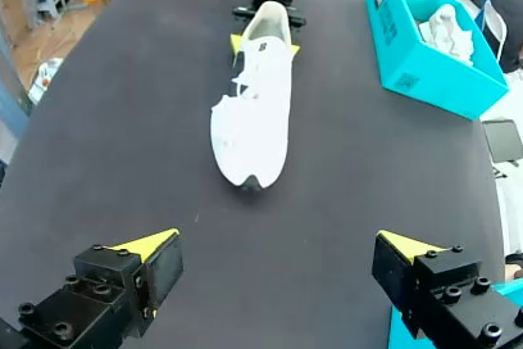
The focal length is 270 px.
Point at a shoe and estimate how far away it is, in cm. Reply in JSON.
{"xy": [250, 117], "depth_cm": 33.5}
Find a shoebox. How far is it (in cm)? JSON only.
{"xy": [415, 71], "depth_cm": 46.8}
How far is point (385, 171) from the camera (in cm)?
43.0
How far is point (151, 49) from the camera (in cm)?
44.5
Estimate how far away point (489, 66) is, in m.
0.514
